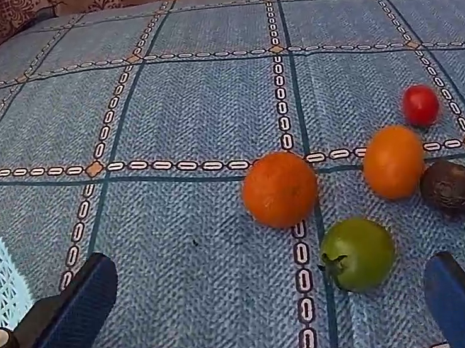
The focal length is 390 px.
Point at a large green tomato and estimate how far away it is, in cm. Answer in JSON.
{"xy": [357, 249], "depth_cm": 16.1}
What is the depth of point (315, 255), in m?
0.190
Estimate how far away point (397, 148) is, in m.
0.199
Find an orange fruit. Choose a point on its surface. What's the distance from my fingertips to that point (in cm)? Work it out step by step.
Where the fingertips would meet: at (266, 251), depth ~ 13.1 cm
Orange fruit: at (280, 184), depth ~ 18.6 cm
Ahead = object depth - fingertip depth = 18.6 - 13.1 = 5.5 cm
Right of the fingertips ~ 0.6 cm
Down from the fingertips ~ -1.9 cm
Straight-line distance = sqrt(ahead**2 + right**2 + down**2) = sqrt(5.5**2 + 0.6**2 + (-1.9)**2) = 5.8 cm
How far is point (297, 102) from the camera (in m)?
0.271
